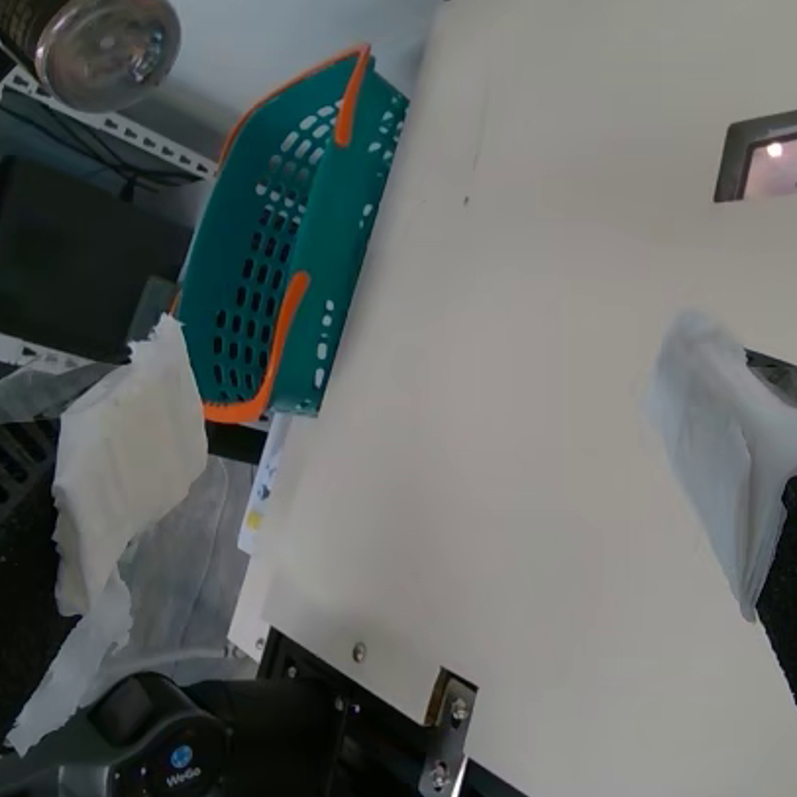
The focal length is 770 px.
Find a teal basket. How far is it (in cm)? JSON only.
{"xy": [240, 330], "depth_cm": 89.0}
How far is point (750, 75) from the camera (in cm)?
45.2
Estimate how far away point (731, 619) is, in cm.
37.4
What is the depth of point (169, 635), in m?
2.343
